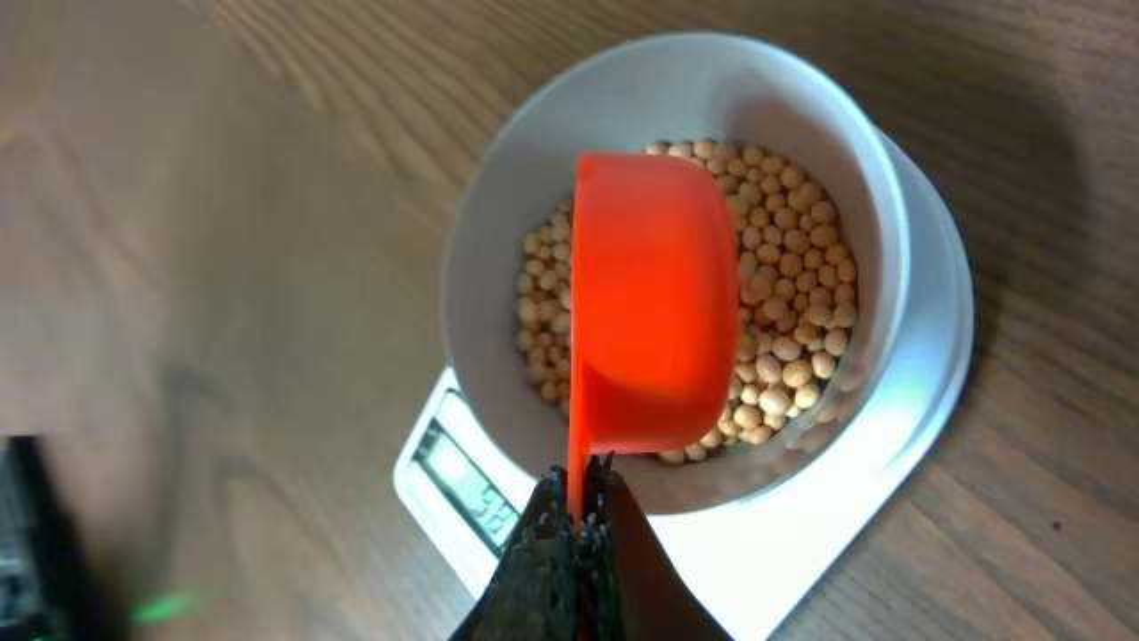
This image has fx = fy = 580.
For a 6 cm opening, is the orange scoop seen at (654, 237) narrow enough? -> Yes
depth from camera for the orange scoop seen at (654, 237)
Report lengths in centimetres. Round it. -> 10 cm
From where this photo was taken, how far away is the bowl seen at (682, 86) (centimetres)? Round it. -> 16 cm
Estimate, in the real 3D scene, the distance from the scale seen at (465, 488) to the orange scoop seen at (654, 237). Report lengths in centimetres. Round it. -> 17 cm
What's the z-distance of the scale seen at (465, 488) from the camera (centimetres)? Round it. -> 24 cm
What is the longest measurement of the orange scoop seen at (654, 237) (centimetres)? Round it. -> 5 cm
